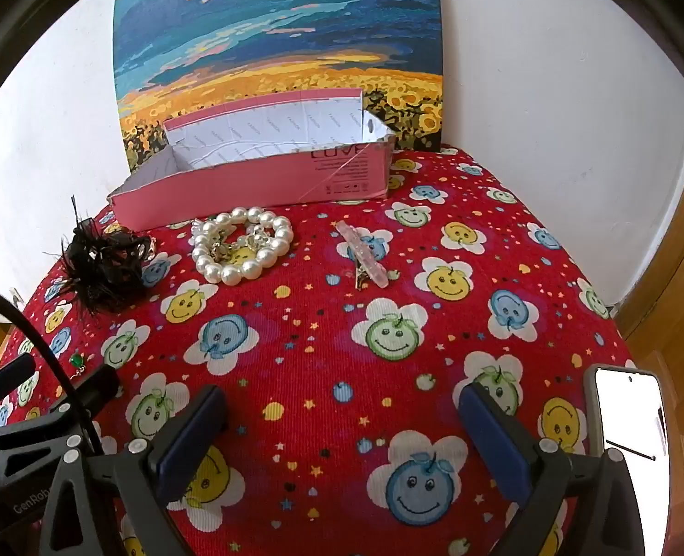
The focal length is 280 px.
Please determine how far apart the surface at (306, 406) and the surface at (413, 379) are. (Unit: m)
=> about 0.048 m
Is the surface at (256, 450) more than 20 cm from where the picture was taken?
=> no
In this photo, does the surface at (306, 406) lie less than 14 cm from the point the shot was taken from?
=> yes
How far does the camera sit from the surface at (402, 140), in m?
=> about 0.358 m
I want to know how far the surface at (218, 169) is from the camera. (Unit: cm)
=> about 20.2 cm
